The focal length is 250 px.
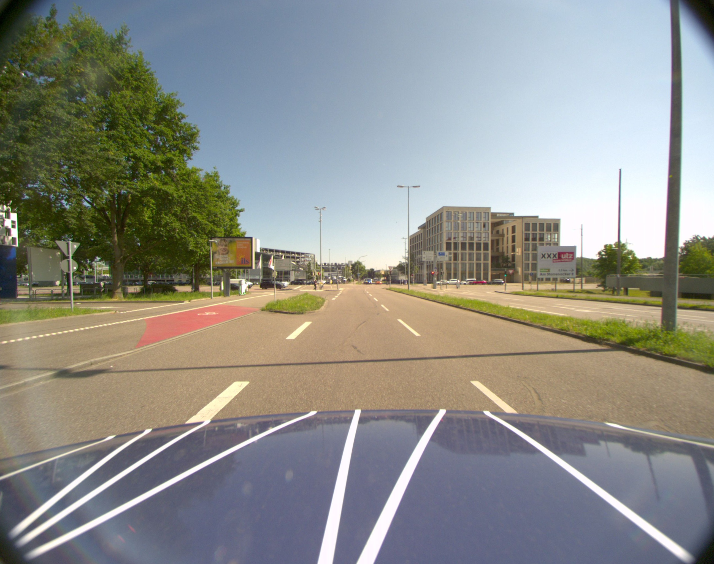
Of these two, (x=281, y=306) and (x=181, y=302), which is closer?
(x=281, y=306)

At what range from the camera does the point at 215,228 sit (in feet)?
76.5

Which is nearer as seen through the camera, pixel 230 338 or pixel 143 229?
pixel 230 338

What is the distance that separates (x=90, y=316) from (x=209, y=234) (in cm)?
1492

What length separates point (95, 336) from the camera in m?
7.83

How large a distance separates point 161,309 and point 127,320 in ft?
11.7

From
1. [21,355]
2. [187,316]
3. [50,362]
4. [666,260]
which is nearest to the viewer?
[666,260]

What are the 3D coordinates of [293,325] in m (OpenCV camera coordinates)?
(-2.58, 1.60, 9.97)

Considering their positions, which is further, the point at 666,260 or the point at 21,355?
the point at 21,355

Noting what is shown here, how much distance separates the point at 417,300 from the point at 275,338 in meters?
13.8

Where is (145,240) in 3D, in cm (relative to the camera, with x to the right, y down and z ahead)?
(-1844, -381, 2176)

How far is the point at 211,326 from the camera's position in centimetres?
984

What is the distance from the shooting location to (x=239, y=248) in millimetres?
22055

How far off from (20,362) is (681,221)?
13797 millimetres

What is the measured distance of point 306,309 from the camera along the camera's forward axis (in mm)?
14088

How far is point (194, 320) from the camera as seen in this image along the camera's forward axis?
1110 cm

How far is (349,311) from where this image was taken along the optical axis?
13.9 m

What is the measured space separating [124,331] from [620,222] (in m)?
35.2

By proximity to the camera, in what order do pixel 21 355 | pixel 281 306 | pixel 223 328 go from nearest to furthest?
1. pixel 21 355
2. pixel 223 328
3. pixel 281 306

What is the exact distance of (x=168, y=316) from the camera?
11946mm

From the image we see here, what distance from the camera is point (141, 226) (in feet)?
74.2

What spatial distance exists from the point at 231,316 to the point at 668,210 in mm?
14714

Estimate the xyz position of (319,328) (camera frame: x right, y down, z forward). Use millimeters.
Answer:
(-1389, 1572, 9013)
